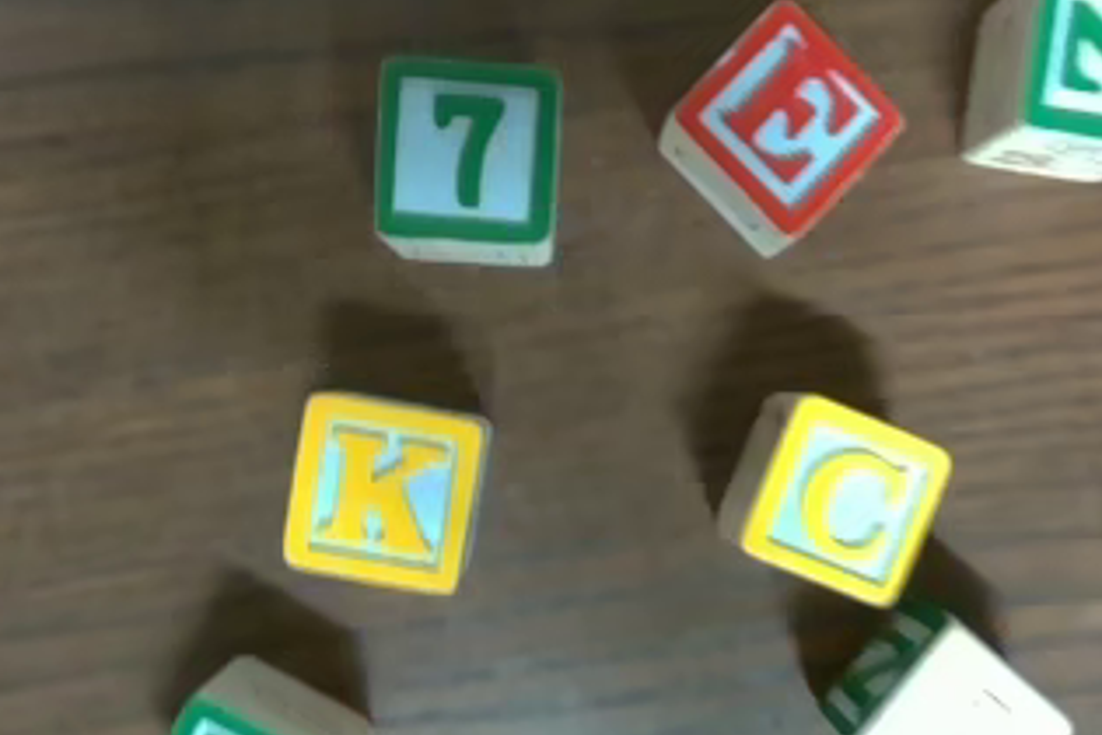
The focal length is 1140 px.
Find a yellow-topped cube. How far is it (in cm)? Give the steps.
Pixel: (841, 481)
Edge pixels: (800, 576), (867, 418)
Apparent span = sqrt((867 - 800)**2 + (576 - 418)**2) = 172 px
Actual span ~ 3.0 cm
Distance from the camera = focal length * actual span / apparent span = 1140 * 3.0 / 172 = 19.9 cm
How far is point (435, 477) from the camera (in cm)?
19.3
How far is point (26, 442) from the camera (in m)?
0.219
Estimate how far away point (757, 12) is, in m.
0.220
